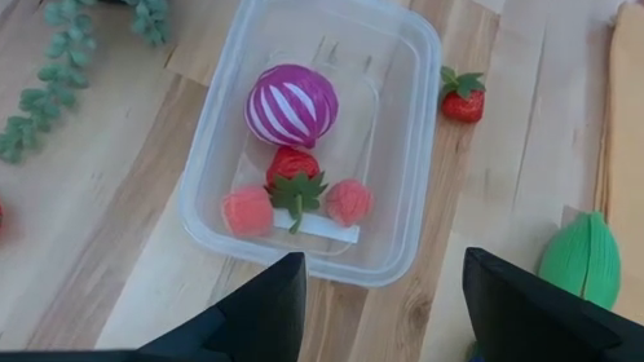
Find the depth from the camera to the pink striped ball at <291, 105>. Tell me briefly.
0.227 metres or so.
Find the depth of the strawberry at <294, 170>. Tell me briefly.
0.235 metres or so.
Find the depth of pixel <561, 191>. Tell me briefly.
0.316 metres or so.
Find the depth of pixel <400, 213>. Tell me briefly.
0.226 metres or so.
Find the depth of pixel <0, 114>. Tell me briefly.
0.240 metres or so.
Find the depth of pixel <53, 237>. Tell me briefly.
0.227 metres or so.
